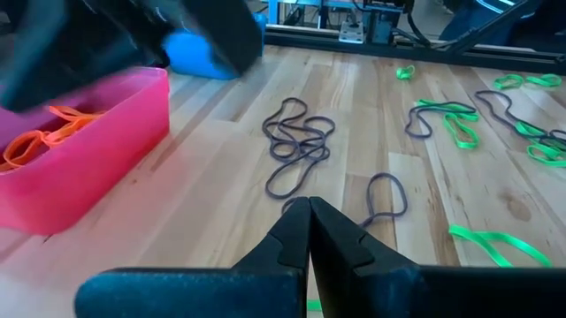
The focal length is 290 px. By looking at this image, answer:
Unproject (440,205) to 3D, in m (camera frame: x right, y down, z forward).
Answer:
(0.138, 0.039, 0.251)

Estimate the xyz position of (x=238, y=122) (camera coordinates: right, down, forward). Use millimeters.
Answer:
(-57, -48, 351)

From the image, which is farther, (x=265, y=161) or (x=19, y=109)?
(x=265, y=161)

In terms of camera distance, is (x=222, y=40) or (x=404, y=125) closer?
(x=222, y=40)

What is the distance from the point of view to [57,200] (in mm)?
199

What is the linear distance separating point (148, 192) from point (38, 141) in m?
0.128

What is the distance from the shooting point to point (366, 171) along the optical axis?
0.933 ft

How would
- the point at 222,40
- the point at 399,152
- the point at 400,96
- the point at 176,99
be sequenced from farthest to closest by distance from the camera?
the point at 400,96, the point at 176,99, the point at 399,152, the point at 222,40

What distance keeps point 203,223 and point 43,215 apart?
0.108m

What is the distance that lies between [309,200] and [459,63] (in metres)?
0.597

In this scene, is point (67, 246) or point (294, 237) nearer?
point (294, 237)

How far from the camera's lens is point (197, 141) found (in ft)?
1.038

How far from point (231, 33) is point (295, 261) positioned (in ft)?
0.273

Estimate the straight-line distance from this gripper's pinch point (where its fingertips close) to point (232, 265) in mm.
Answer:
113

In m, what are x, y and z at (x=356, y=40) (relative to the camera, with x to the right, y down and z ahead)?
(0.148, -0.250, 0.588)

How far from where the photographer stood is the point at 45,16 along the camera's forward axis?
0.419 ft

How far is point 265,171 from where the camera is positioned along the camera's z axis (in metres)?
0.279

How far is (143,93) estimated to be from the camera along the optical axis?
10.32 inches

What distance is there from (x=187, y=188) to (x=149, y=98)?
97 mm

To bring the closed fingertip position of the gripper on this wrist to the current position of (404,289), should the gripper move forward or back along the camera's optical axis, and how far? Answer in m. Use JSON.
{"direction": "back", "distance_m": 0.071}

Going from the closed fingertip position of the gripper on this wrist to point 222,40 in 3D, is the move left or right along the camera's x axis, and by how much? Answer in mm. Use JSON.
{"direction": "left", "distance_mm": 32}

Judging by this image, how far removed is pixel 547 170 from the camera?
11.69 inches

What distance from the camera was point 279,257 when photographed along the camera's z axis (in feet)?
0.202

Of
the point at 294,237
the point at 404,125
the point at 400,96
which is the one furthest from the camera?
the point at 400,96

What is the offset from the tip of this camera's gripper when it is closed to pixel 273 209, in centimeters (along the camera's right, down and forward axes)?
(-1.9, 2.1, 13.0)

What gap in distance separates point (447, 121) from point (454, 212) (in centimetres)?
17.3

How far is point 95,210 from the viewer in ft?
0.760
